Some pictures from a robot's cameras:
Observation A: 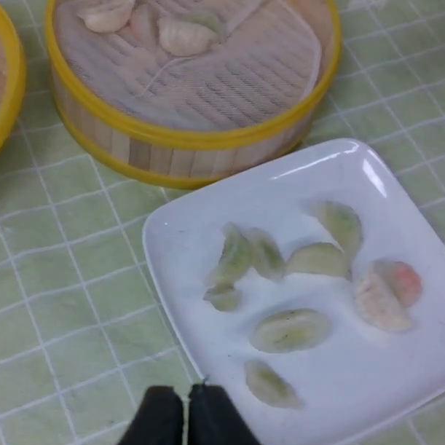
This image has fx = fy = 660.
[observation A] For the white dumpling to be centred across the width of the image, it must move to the left.
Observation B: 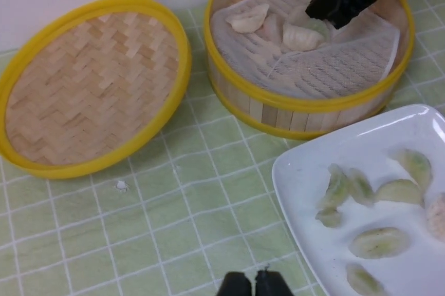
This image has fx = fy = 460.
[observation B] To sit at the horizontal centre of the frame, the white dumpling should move left.
